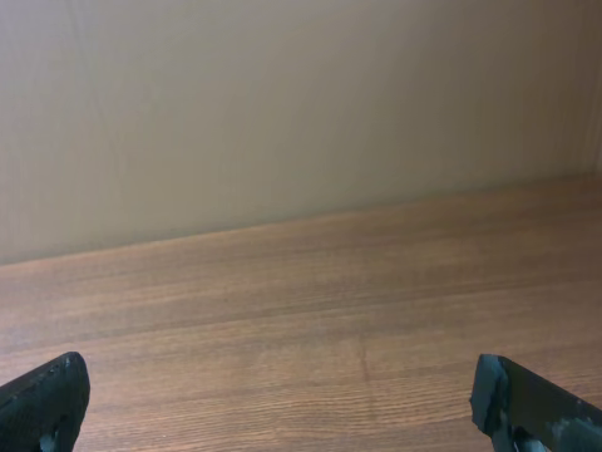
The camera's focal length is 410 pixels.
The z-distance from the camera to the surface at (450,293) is 42.0 centimetres.
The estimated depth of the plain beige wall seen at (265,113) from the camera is 58.1 centimetres.
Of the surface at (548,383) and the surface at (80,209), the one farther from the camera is the surface at (80,209).
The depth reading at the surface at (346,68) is 56.4 centimetres.
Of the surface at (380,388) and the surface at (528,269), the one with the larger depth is the surface at (528,269).
